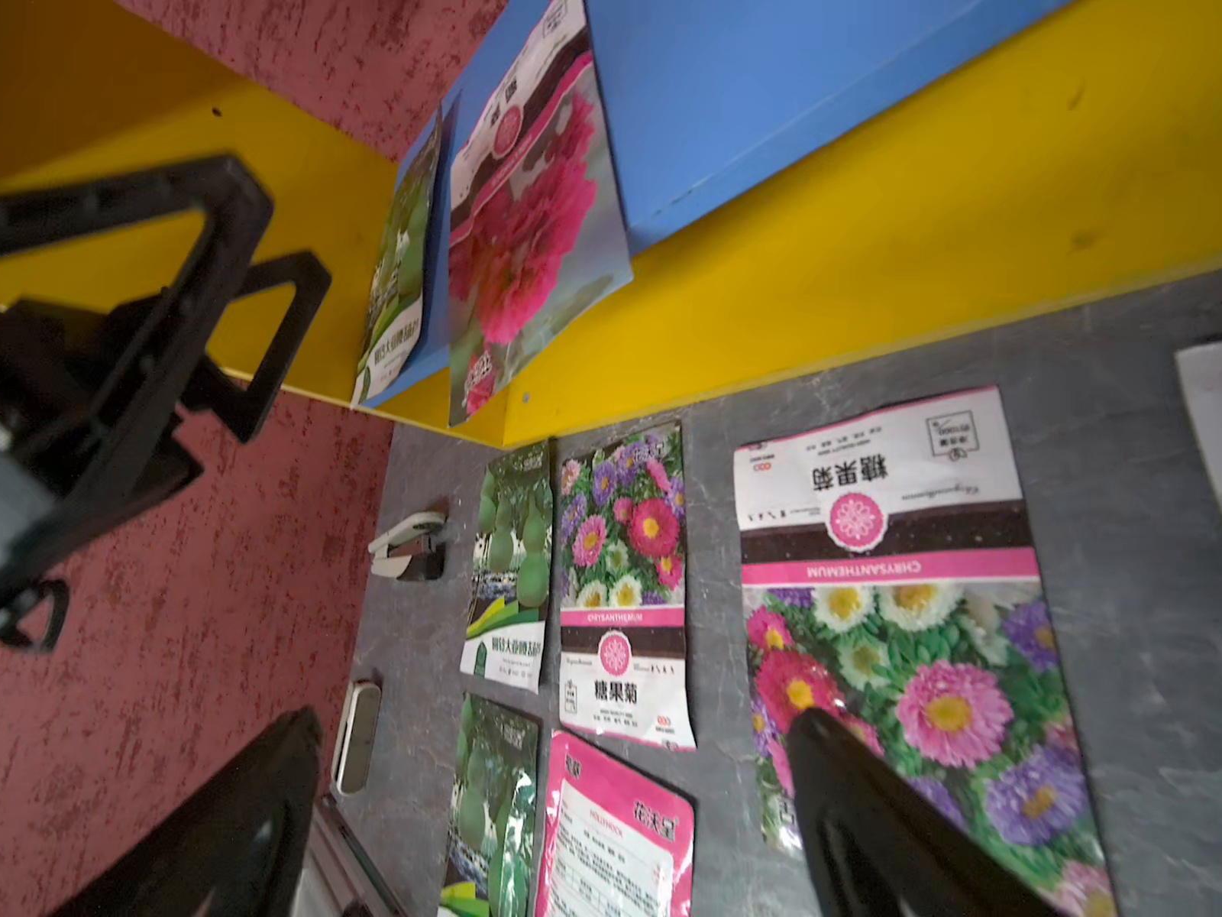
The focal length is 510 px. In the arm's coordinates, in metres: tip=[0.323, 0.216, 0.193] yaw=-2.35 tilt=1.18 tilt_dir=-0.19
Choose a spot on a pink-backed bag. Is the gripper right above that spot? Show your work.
Pink-backed bag: pixel (616, 826)
Going straight down, the gripper lands at: (927, 719)
Offset right in the image ≈ -0.167 m
Offset up in the image ≈ -0.058 m
Image right, in the arm's axes = (cos(yaw), sin(yaw)) = (cos(-2.35), sin(-2.35)) = (-0.703, -0.711)
Image up, in the arm's axes = (-sin(yaw), cos(yaw)) = (0.711, -0.703)
Move = offset right · image right + offset up · image up = -0.167 · (-0.703, -0.711) + (-0.058) · (0.711, -0.703) = (0.076, 0.160) m
New position = tip + move = (0.323, 0.216) + (0.076, 0.160) = (0.399, 0.376) m
Length of the move = √(0.076² + 0.160²) = 0.177 m
Lined up (within 0.02 m)? 0.177 ≥ 0.02, so no
